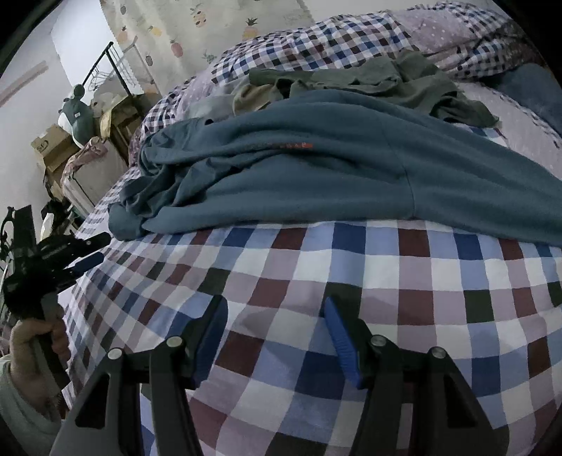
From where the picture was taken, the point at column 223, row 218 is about 20.7 centimeters away.
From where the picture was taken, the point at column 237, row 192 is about 21.7 centimeters away.
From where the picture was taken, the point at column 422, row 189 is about 14.6 centimeters away.
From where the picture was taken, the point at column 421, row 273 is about 11.8 centimeters away.
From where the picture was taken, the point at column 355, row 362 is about 6.8 centimeters away.
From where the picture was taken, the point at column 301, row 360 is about 10.2 centimeters away.
